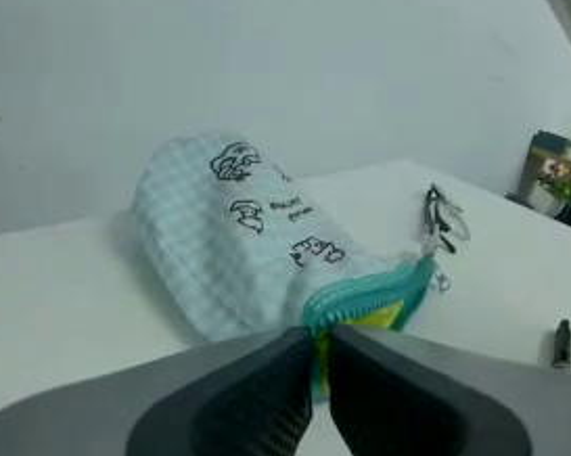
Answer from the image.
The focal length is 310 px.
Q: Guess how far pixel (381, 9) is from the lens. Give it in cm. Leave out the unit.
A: 41.7
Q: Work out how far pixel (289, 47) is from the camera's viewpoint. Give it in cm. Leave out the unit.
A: 37.3
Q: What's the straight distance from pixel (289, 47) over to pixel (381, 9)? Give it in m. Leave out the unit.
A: 0.193
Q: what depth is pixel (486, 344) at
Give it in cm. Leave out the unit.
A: 17.8
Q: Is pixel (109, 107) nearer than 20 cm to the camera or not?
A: No
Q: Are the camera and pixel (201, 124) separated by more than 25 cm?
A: Yes
